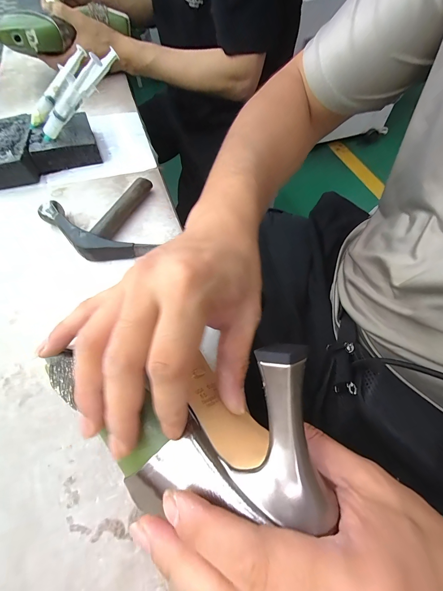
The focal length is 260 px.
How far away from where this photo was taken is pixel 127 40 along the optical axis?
49.9cm

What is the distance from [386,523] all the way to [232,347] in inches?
4.19

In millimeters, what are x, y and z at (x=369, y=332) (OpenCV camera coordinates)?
(163, 41, 288)

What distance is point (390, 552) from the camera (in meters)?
0.102

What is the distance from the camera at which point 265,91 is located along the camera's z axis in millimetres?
284

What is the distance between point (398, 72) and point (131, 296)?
0.298 meters

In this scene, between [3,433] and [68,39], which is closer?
[3,433]

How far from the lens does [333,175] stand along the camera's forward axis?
2.463 ft

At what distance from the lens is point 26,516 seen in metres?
0.194

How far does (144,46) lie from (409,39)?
1.633 ft

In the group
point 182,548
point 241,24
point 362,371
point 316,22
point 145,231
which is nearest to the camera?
point 182,548

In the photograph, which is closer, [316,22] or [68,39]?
[68,39]

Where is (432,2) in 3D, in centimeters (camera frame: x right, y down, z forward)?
(15.3, -21.3, 18.9)

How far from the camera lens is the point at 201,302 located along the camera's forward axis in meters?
0.129

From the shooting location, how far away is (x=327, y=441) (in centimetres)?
15.2

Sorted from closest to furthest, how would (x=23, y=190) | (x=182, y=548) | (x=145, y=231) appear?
(x=182, y=548) → (x=145, y=231) → (x=23, y=190)

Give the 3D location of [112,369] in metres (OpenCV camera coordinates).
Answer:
(-0.056, 0.038, 0.133)

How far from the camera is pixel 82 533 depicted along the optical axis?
18.8 centimetres

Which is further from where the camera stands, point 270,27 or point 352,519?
point 270,27

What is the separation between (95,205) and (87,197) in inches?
0.84

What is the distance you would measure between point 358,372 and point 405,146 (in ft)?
0.763

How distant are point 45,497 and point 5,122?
0.499 metres

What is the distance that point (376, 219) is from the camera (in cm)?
34.1
